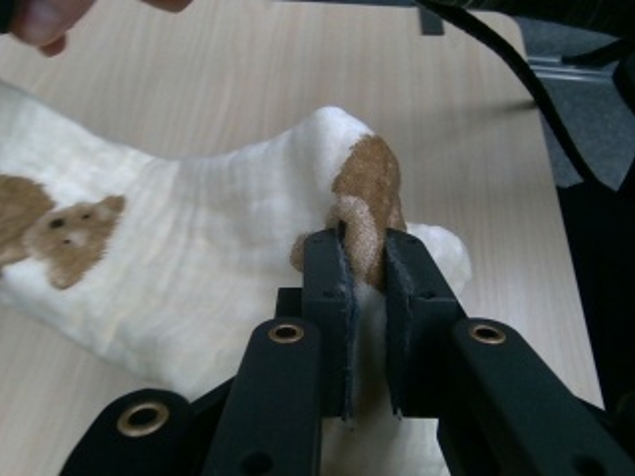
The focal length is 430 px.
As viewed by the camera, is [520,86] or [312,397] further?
[520,86]

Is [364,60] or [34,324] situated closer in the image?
[34,324]

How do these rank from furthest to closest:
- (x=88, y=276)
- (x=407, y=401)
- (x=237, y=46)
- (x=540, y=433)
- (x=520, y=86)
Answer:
(x=237, y=46) > (x=520, y=86) > (x=88, y=276) > (x=407, y=401) > (x=540, y=433)

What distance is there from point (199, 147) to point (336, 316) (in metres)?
0.294

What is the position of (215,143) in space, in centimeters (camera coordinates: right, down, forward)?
(-8.1, -7.5, 34.3)

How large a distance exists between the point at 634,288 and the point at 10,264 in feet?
1.413

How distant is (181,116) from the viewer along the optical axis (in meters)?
0.357

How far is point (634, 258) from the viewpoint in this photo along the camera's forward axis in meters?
0.372

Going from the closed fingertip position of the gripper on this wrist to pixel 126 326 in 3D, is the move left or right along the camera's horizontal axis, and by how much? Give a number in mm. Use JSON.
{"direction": "left", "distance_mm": 70}

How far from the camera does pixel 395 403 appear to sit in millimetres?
84

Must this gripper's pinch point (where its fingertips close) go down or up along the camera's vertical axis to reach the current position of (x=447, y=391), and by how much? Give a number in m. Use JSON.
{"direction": "down", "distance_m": 0.020}

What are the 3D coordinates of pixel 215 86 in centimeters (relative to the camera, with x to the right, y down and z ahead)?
(-8.8, -13.2, 37.4)

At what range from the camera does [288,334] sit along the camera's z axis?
0.072 m

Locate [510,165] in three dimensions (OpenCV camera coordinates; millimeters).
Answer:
(149, -56, 329)

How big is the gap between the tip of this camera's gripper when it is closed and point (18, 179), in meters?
0.135

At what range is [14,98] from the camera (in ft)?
0.547

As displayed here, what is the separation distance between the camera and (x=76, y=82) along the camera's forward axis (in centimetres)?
37.7

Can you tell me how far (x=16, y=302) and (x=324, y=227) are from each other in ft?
0.384

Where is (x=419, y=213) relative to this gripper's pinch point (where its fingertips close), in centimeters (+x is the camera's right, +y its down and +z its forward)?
(6.3, -2.5, 19.6)

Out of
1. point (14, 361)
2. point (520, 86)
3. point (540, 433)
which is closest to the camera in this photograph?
point (540, 433)

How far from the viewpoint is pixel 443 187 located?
1.050 ft

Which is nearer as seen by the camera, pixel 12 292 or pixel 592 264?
pixel 12 292

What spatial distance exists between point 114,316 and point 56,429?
0.520 feet

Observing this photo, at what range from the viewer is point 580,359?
261 mm

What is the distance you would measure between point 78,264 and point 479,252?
244 mm

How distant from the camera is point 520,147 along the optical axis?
33.7 cm

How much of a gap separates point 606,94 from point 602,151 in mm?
244
